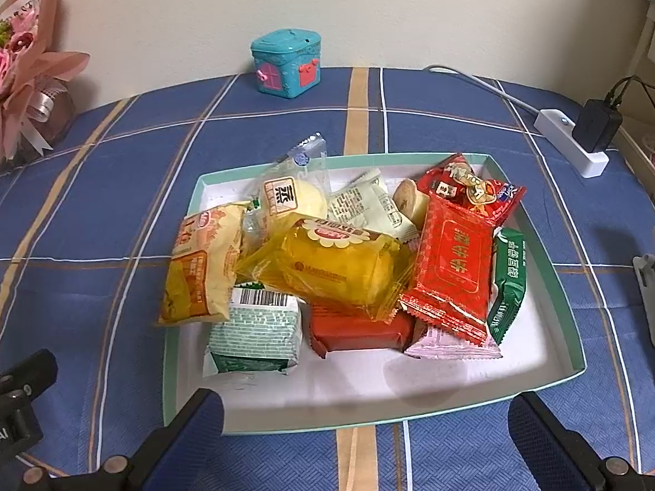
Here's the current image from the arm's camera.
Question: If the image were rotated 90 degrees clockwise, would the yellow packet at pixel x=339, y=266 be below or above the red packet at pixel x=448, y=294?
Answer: above

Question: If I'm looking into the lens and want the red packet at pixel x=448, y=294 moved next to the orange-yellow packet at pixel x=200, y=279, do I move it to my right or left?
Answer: right

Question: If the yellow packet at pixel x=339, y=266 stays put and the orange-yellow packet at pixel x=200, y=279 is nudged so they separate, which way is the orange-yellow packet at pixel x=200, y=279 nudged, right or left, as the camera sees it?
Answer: left

